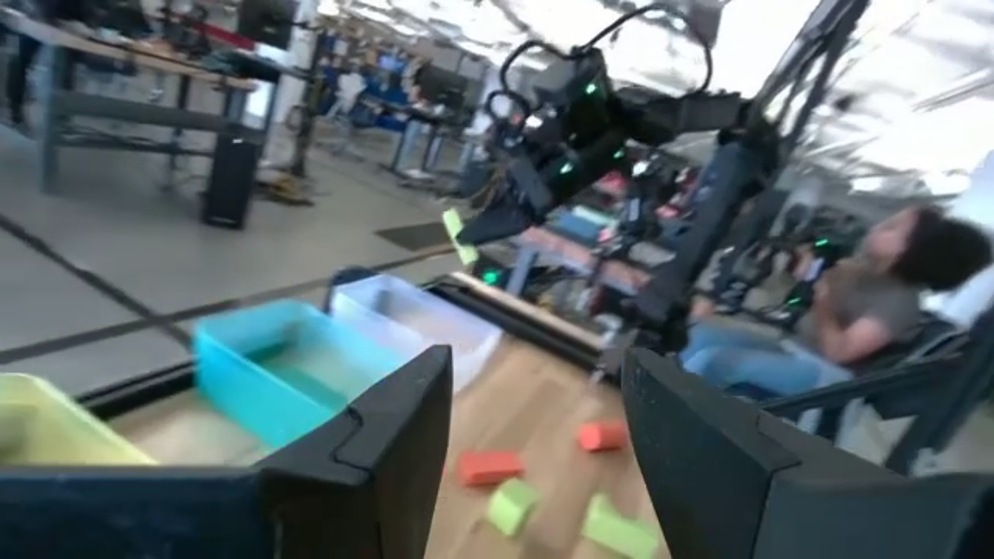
Query: gripper aperture needed for the light green cube near 516,496? A rough figure will do. Say it as you would aloud.
Result: Three centimetres.
